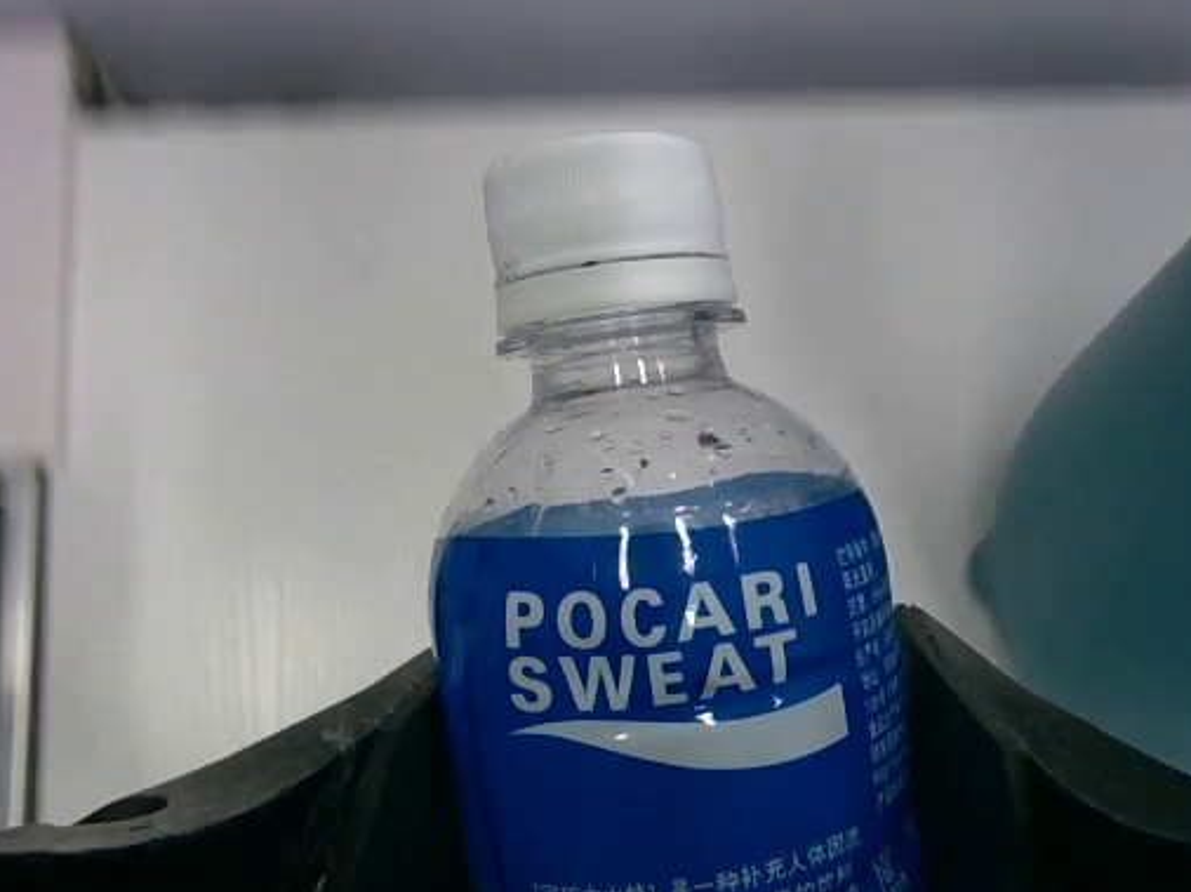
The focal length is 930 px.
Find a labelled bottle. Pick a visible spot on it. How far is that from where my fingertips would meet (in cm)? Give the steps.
Where the fingertips would meet: pixel (703, 633), depth ~ 14.9 cm
Labelled bottle: pixel (667, 646), depth ~ 9.3 cm
Ahead = object depth - fingertip depth = 9.3 - 14.9 = -5.6 cm
Right of the fingertips ~ -0.2 cm
Down from the fingertips ~ -0.6 cm
Total distance = sqrt(ahead**2 + right**2 + down**2) = sqrt((-5.6)**2 + (-0.2)**2 + (-0.6)**2) = 5.6 cm
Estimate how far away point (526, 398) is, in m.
0.367
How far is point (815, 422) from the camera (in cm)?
38.4
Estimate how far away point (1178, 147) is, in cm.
46.6
